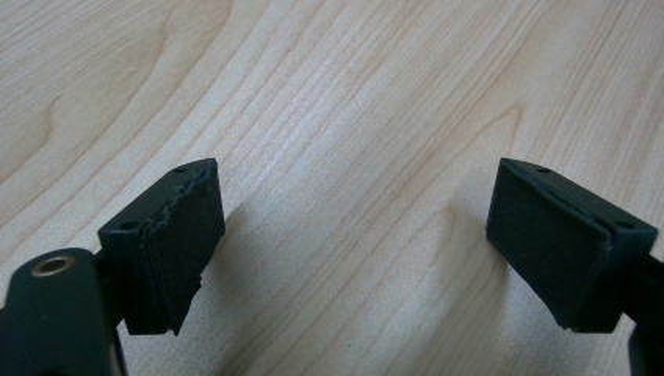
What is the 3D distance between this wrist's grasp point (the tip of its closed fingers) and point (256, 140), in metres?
0.041

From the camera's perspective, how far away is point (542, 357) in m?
0.089

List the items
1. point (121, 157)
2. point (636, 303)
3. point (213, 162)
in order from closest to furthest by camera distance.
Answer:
point (636, 303)
point (213, 162)
point (121, 157)

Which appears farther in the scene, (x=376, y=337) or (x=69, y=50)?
(x=69, y=50)

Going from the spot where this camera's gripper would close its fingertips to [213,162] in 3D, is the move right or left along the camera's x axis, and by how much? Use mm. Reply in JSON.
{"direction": "left", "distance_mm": 42}

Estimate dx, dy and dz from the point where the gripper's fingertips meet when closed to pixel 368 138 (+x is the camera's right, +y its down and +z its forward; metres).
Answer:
(0.003, -0.019, 0.005)

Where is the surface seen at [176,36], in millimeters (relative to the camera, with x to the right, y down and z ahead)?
(-63, -61, 136)

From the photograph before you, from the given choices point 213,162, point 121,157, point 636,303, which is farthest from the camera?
point 121,157

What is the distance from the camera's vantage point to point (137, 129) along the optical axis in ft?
0.388

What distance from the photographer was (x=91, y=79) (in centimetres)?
12.7

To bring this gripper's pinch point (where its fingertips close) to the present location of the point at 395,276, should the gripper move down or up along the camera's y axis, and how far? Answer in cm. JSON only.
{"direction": "down", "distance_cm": 2.4}

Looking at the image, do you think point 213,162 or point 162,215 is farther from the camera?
point 213,162

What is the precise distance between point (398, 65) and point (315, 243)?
0.249 feet

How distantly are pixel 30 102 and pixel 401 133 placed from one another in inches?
5.29

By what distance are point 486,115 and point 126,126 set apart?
0.127m

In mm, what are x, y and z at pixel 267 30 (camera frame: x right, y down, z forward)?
(-26, -64, 137)

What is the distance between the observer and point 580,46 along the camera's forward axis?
13.4 centimetres

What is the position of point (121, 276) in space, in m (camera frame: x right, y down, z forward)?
(-0.040, 0.017, 0.064)

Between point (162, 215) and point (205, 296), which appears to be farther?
point (205, 296)

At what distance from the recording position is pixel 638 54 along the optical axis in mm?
132

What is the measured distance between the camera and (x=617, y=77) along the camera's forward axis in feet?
0.418

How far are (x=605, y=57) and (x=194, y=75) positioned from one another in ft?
0.521

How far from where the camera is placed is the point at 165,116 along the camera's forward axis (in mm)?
120

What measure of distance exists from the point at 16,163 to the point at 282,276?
98 millimetres

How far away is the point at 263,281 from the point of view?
9.8cm

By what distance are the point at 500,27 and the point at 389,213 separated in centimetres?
9.6

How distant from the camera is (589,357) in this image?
8.9 centimetres
